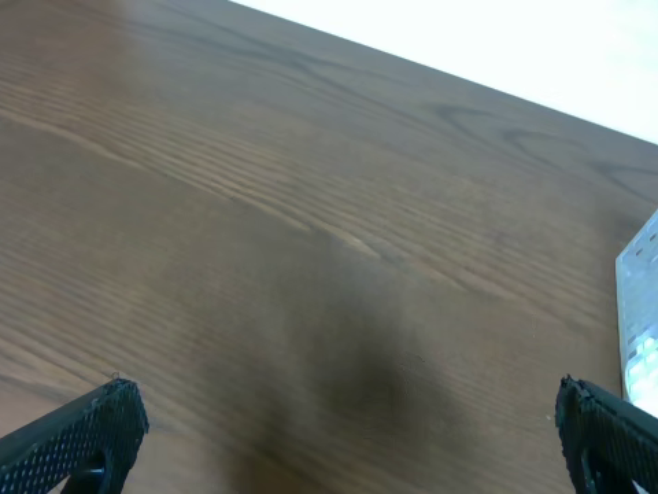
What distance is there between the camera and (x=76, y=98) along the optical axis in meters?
0.445

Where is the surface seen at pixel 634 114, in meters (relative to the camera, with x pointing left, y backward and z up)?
(-0.379, -0.534, 0.164)

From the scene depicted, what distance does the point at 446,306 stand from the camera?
1.144 feet

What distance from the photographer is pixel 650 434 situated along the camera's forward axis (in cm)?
6.7

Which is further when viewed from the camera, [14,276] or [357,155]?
[357,155]

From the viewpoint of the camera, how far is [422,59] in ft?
1.916

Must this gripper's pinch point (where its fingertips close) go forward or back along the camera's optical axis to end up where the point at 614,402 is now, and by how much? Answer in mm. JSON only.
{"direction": "back", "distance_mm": 18}

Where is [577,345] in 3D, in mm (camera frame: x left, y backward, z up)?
(-197, -342, -77)

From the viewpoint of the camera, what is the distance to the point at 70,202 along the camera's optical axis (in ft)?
1.185

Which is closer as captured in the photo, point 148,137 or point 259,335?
point 259,335

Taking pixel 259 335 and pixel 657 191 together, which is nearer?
pixel 259 335

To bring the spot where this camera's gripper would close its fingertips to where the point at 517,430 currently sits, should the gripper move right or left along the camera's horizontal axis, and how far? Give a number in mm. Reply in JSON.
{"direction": "right", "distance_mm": 124}

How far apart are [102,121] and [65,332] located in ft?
0.738

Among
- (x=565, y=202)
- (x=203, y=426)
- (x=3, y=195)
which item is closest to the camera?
(x=203, y=426)

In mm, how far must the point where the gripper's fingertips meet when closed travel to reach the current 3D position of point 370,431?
204

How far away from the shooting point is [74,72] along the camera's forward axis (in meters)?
0.470

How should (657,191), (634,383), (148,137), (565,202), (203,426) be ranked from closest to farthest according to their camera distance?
(203,426) → (634,383) → (148,137) → (565,202) → (657,191)

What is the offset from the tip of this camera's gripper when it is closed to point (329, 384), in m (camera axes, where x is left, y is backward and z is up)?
(0.002, -0.200, -0.057)

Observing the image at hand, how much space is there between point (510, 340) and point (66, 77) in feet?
1.620

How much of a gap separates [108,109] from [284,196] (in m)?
0.201

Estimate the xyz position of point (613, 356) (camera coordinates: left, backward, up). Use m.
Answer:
(-0.225, -0.341, -0.086)

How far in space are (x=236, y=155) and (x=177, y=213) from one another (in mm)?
88

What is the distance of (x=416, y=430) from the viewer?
284 millimetres

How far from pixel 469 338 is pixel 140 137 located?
341 millimetres

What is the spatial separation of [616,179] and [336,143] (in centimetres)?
32.2

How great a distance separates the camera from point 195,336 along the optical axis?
0.999 ft

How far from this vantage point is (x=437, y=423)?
0.947 ft
